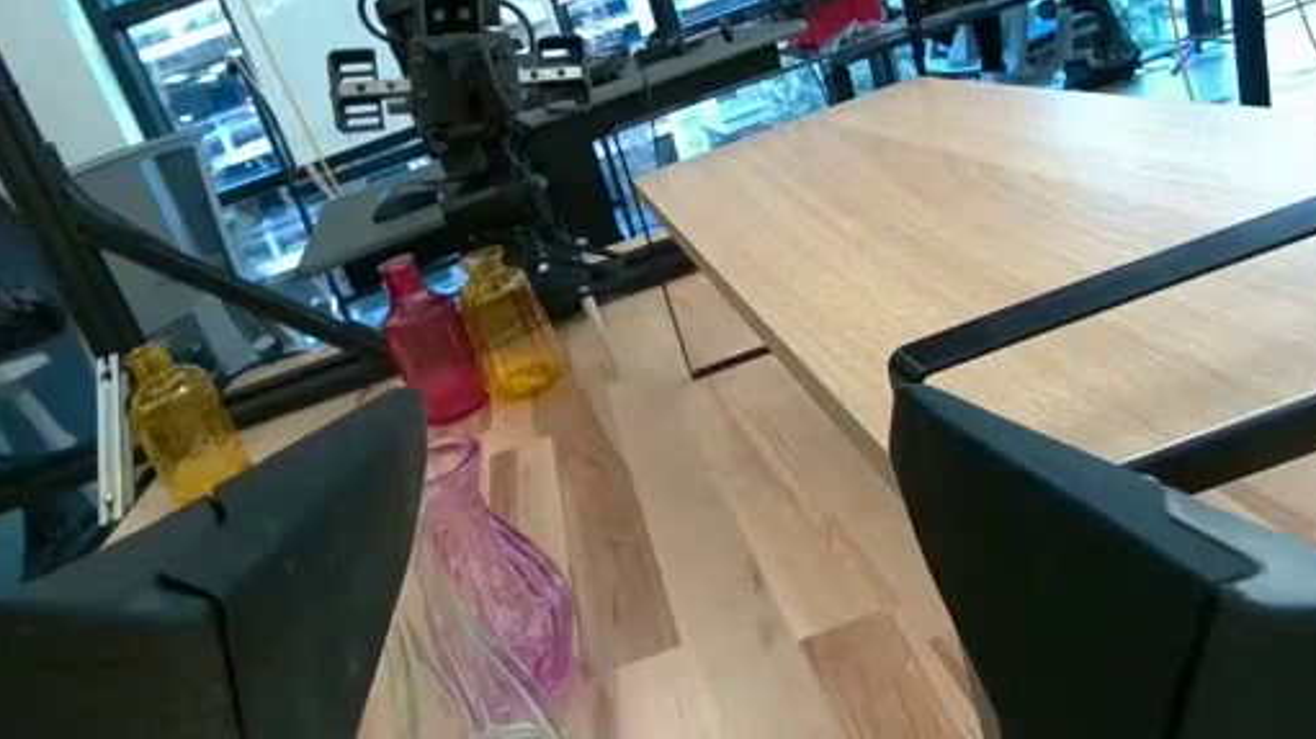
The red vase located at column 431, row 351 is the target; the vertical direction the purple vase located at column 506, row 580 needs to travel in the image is up.
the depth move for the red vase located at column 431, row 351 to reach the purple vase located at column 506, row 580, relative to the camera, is closer
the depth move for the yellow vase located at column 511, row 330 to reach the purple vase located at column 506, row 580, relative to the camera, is closer
